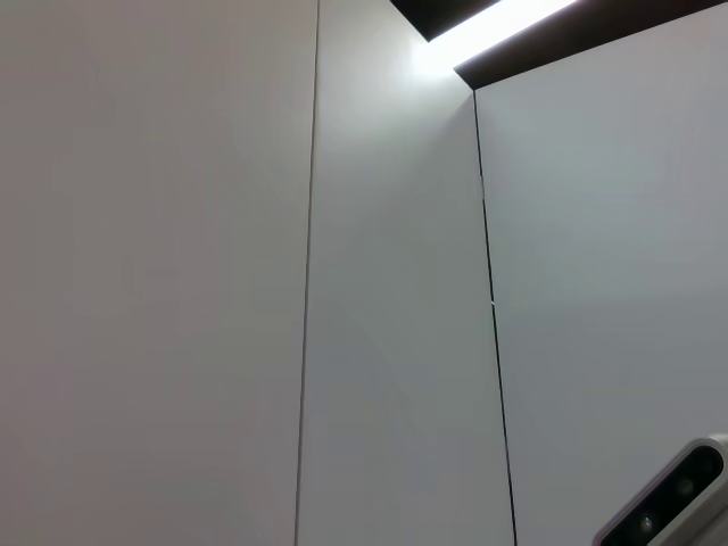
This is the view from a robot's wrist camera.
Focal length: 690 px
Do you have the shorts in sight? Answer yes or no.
No.
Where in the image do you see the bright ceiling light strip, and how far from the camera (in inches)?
(489, 21), 80.3 inches
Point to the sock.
Not visible.
